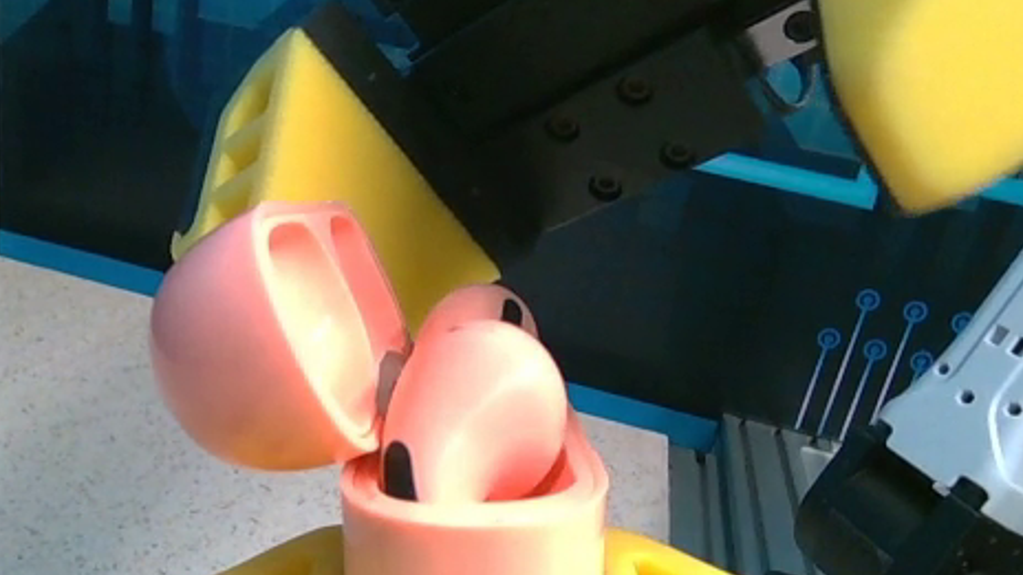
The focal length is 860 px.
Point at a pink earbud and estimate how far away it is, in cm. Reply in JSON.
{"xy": [475, 419], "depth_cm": 6.3}
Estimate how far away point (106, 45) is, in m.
0.755
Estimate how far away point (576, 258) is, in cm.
71.5
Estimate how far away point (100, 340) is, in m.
0.657
